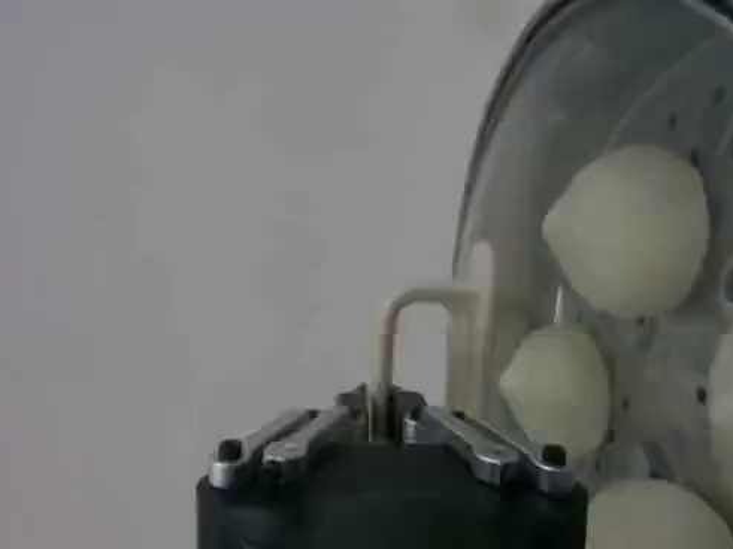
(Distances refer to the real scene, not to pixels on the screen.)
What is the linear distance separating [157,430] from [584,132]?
19.48 inches

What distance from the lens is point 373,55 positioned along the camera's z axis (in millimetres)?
537

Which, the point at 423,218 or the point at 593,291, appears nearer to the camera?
the point at 593,291

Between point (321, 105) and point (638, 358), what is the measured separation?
409 mm

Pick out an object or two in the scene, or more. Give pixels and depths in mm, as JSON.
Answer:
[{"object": "cover", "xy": [514, 166], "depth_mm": 271}]

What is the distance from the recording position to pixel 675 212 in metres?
0.20

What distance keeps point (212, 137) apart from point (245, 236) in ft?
0.37

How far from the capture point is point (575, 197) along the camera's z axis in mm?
217

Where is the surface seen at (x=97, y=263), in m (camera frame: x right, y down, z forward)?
(-0.287, -0.012, 0.517)

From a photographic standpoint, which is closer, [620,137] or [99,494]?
[620,137]

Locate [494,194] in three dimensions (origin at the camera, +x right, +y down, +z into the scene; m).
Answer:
(0.074, -0.046, 0.285)

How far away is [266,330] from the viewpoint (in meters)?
0.53

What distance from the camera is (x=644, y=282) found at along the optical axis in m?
0.20

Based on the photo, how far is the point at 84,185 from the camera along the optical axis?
0.51m

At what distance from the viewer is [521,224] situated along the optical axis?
0.964 ft

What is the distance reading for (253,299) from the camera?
1.744 feet

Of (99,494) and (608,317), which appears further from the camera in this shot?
(99,494)

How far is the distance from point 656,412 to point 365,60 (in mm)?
447
